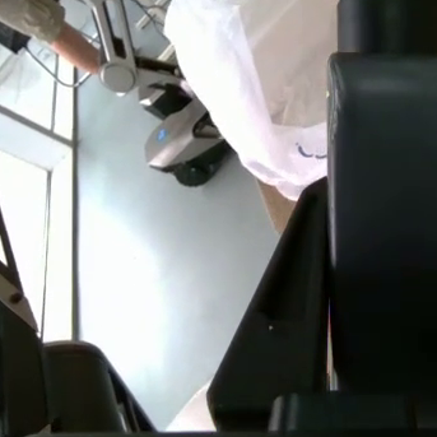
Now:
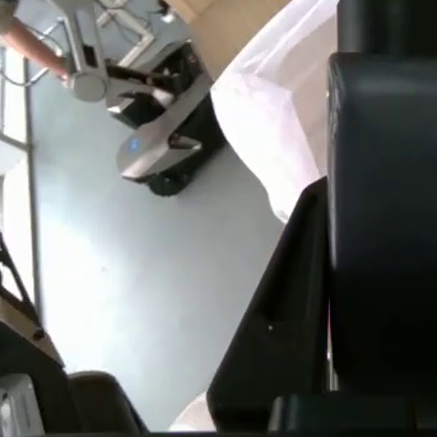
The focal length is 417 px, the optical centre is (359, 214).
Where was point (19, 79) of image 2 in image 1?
[69, 81]
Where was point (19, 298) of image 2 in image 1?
[4, 263]
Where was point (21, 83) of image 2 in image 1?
[70, 84]
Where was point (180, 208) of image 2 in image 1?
[205, 199]
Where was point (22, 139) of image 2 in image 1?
[69, 136]
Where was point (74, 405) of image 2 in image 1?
[42, 370]
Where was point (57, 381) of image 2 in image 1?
[29, 347]
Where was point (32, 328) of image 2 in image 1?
[10, 291]
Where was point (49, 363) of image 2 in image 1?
[22, 327]
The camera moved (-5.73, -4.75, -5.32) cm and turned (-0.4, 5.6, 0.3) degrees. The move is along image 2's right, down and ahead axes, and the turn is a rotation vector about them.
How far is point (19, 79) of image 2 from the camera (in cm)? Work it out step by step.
Same point in image 1: (69, 81)
Lens distortion: too large to triangulate
Depth by eye ≈ 257.1 cm
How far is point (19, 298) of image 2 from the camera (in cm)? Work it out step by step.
Same point in image 1: (4, 263)
Lens distortion: too large to triangulate
Depth by eye ≈ 50.4 cm
